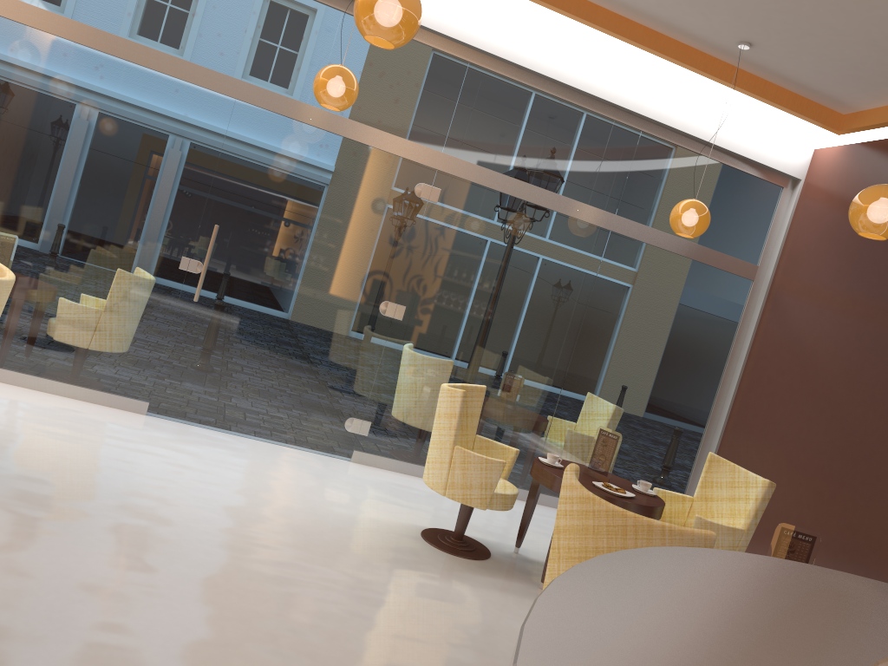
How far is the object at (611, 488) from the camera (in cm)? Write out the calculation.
Endpoints: (592, 481), (634, 496)
Actual size ≈ 27.4 cm
Size in the image = √((634 − 592)² + (496 − 481)²) = 45 px
Focal length ≈ 770 px
Depth = focal length × actual size / size in the image = 770 × 27.4 / 45 = 468.8 cm
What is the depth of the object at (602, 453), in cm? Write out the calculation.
Endpoints: (610, 430), (597, 472)
Actual size ≈ 28.6 cm
Size in the image = √((610 − 597)² + (472 − 430)²) = 44 px
Depth = focal length × actual size / size in the image = 770 × 28.6 / 44 = 500.5 cm
